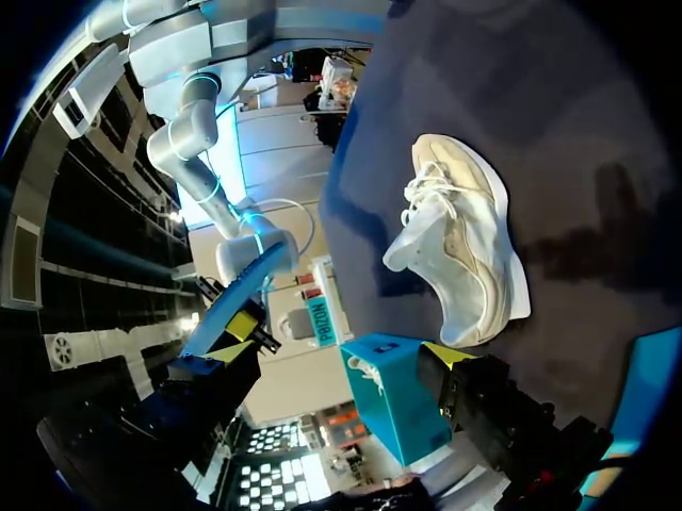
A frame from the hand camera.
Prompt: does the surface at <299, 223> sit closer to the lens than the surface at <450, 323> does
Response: No.

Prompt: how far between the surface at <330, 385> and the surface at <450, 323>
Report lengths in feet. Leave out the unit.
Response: 8.6

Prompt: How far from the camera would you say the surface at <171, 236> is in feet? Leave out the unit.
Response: 17.9

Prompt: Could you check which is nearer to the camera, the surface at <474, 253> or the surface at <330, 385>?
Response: surface at <474, 253>

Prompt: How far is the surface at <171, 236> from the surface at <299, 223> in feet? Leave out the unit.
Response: 18.6

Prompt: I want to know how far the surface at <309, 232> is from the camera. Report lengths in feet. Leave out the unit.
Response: 7.6

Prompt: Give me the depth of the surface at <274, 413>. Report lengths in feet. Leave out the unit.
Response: 7.1

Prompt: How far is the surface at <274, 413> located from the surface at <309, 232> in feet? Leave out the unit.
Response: 7.1

